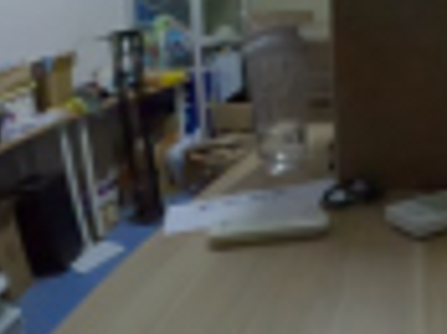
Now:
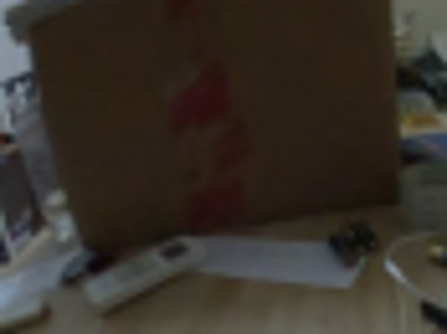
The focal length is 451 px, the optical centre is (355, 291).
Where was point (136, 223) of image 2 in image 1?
[410, 166]
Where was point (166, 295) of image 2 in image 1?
out of view
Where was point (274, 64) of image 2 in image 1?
out of view
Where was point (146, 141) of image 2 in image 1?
[446, 90]
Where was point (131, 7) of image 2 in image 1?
out of view
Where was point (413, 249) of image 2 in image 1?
out of view
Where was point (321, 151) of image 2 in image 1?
out of view
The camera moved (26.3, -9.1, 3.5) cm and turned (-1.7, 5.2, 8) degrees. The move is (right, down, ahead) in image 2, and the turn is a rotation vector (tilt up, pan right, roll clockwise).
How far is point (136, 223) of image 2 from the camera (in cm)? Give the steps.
Same point in image 1: (410, 166)
Lens distortion: too large to triangulate
Depth by eye ~ 49.8 cm
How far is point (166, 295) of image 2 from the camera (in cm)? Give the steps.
Same point in image 1: out of view, so can't triangulate
Depth by eye ~ 41.5 cm
